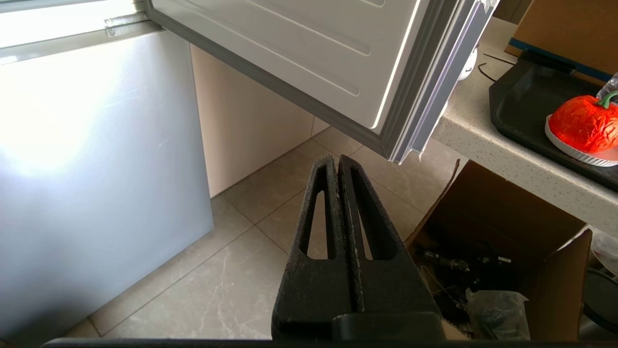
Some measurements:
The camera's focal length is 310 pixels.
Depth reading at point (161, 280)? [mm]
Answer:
1064 mm.
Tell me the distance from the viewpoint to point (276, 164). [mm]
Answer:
1481 mm.
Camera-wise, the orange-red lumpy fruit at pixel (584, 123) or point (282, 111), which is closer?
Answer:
The orange-red lumpy fruit at pixel (584, 123).
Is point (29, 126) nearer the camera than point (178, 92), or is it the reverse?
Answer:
Point (29, 126).
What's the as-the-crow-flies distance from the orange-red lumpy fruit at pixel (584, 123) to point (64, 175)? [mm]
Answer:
920 mm.
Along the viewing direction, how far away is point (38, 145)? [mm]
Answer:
578 mm.
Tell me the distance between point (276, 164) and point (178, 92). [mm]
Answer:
753 mm.
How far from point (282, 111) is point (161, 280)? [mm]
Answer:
776 mm.
